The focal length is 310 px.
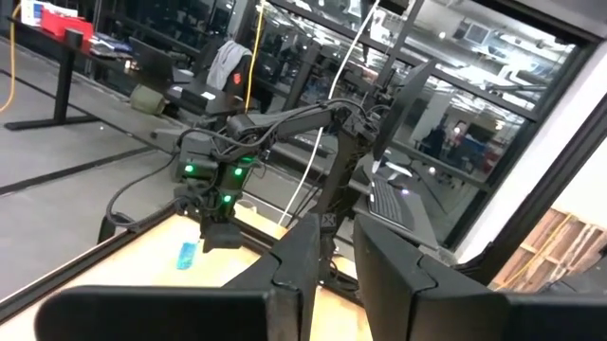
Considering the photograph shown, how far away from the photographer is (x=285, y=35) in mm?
3411

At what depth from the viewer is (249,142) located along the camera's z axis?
54.3 centimetres

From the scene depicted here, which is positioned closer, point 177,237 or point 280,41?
point 177,237

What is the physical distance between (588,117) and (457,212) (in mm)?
3480

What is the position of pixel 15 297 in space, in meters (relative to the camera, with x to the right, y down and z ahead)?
(-0.429, 0.184, 0.449)

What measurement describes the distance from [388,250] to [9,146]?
2991 mm

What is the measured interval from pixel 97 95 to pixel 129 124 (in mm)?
813

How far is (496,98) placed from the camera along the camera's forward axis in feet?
10.965

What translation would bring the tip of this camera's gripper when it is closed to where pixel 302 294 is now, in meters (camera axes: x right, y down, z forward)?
(-0.011, 0.004, -0.050)

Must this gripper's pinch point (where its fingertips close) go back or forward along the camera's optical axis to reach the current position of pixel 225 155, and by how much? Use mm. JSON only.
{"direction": "forward", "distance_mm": 409}

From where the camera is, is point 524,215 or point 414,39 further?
point 414,39

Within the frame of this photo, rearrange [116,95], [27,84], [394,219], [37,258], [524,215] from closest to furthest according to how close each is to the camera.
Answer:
[524,215]
[394,219]
[37,258]
[27,84]
[116,95]

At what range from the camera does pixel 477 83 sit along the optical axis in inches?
132.39

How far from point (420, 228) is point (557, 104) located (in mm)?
3018

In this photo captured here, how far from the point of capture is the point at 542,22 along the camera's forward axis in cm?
292.7

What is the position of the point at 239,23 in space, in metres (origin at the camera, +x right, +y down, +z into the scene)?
(-0.742, -1.671, 3.387)

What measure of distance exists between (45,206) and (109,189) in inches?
16.30

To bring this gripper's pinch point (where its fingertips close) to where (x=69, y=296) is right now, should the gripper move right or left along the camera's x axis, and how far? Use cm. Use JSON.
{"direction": "left", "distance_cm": 3.7}

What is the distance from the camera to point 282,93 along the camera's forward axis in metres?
3.568

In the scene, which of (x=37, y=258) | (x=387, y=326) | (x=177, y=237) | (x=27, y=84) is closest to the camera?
(x=387, y=326)

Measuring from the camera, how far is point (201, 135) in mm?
517

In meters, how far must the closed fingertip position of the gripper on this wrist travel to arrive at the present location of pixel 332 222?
0.629

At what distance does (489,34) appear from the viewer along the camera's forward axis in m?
3.203

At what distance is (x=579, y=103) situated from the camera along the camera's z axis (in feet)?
9.755

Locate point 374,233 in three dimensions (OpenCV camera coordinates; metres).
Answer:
(0.019, 0.017, 0.088)

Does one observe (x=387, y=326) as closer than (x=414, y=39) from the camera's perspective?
Yes

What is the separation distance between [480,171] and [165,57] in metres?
3.455
